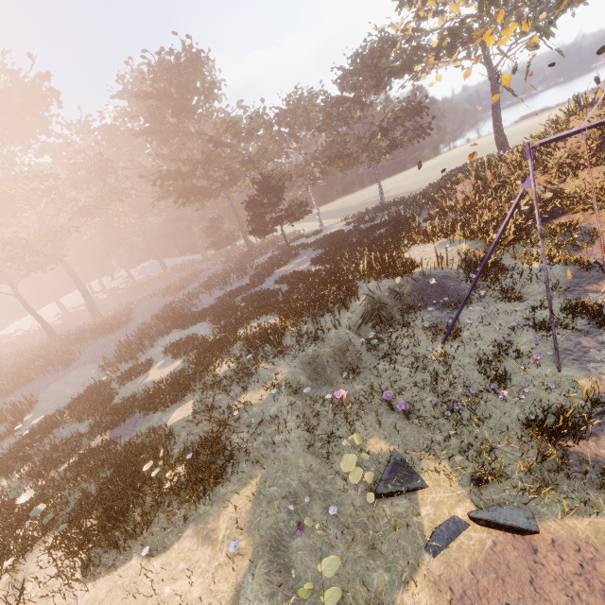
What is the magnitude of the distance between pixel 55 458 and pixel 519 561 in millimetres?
17631

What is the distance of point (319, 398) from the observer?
12.1 metres

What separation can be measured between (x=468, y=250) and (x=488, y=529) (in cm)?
1436

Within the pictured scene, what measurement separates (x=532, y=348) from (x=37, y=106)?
204ft

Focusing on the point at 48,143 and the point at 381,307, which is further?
the point at 48,143

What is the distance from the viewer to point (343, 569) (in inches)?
255

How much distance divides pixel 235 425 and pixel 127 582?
4634 millimetres

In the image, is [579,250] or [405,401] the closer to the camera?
[405,401]

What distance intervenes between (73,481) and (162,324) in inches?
646

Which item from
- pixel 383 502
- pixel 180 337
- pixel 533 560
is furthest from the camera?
pixel 180 337

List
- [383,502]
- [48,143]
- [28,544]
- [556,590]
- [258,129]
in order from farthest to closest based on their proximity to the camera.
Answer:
[48,143] → [258,129] → [28,544] → [383,502] → [556,590]

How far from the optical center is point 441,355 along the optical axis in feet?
37.2

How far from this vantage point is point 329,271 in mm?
22109

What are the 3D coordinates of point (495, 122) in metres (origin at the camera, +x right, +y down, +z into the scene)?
(22.97, -21.39, 35.94)

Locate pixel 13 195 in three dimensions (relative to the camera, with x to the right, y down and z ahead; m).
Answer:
(-34.07, -12.66, 35.69)

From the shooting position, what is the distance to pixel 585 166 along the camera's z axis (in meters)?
17.0

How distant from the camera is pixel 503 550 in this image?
5.79m

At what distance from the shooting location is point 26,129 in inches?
1625

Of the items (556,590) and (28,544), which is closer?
(556,590)

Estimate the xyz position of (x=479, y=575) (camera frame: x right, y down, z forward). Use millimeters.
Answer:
(3291, 5064, 5617)

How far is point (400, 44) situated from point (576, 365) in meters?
37.4

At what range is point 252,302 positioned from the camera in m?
23.9

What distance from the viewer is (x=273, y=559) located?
671 centimetres
